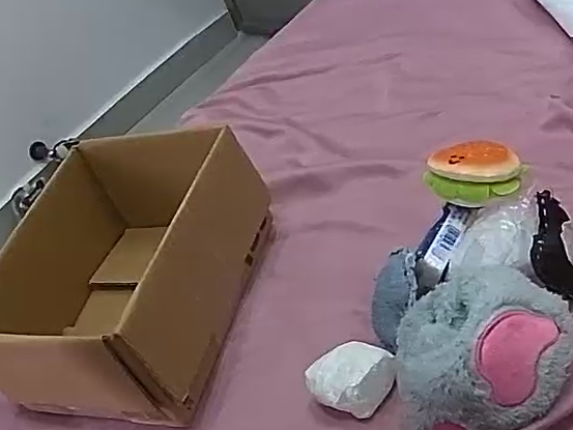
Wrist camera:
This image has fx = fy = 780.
### Which side of the image, right or left, is nearer to the cardboard box near column 138, row 209?
Left.

### Would the cardboard box near column 138, row 209 take up less room on the table than the burger plush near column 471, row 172?
No.

### A case fits the cardboard box near column 138, row 209 snugly. Would there be room to spare if the burger plush were put in it instead?
Yes.

### When the burger plush is dragged toward the photo's centre, which side of it trails, right or left?
Right.

